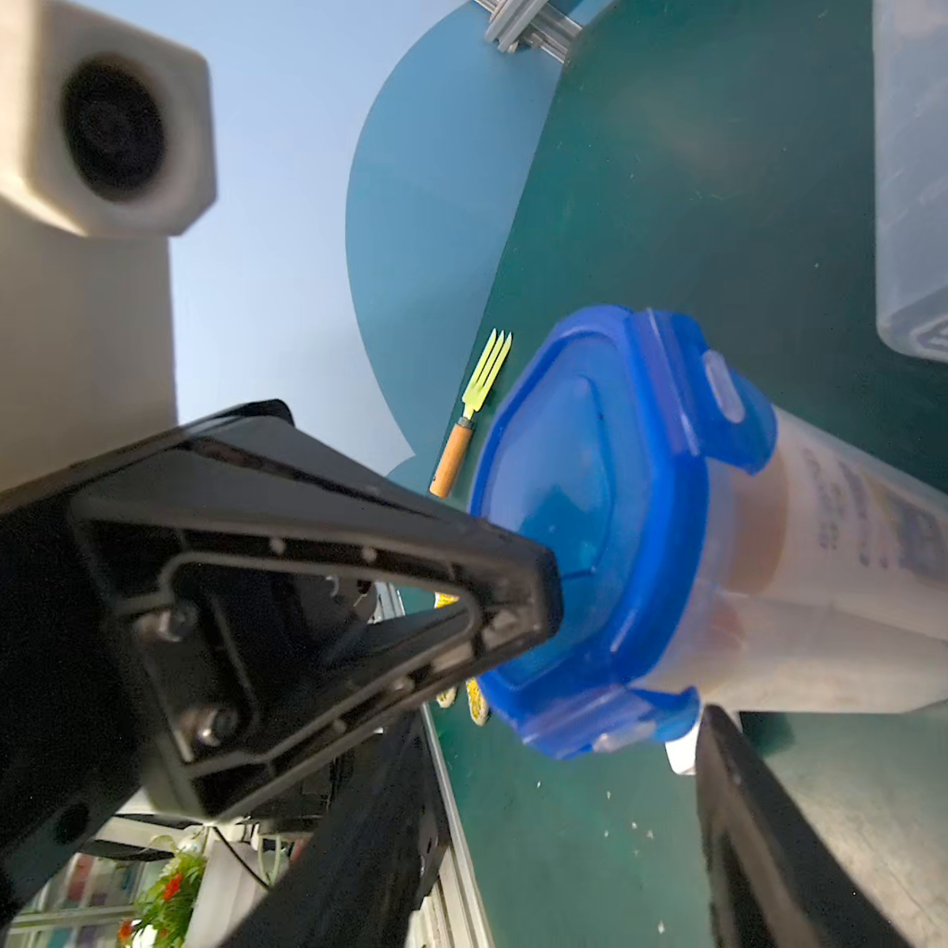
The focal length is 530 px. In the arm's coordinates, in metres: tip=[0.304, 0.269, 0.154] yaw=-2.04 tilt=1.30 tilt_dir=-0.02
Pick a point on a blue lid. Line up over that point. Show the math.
Blue lid: at (628, 403)
Where the gripper would land: (562, 747)
Error right in the picture ≈ 0.032 m
Error up in the picture ≈ 0.050 m
Picture right, in the arm's axes = (cos(yaw), sin(yaw)) = (cos(-2.04), sin(-2.04)) = (-0.452, -0.892)
Picture up, in the arm's axes = (-sin(yaw), cos(yaw)) = (0.892, -0.452)
Move = error right × picture right + error up × picture up = 0.032 × (-0.452, -0.892) + 0.050 × (0.892, -0.452) = (0.030, -0.051) m
Goal = tip + move = (0.304, 0.269) + (0.030, -0.051) = (0.334, 0.218) m
Length of the move = √(0.030² + (-0.051)²) = 0.059 m
Lined up to begin with (within 0.02 m)? 0.059 ≥ 0.02, so no
